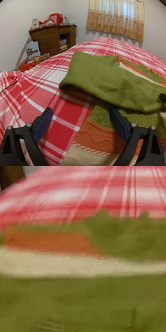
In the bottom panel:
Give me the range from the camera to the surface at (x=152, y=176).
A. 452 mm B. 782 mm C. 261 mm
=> A.
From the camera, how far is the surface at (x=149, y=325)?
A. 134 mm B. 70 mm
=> A.
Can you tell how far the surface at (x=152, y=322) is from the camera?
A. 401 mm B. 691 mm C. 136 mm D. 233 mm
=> C.
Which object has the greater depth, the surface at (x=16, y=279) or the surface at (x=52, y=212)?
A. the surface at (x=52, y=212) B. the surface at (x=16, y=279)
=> A.
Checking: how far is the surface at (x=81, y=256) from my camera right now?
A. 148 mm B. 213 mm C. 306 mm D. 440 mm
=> B.
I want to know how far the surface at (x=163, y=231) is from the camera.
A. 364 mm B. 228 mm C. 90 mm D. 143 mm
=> B.
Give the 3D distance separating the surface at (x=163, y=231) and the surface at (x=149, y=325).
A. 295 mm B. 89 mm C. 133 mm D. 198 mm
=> C.
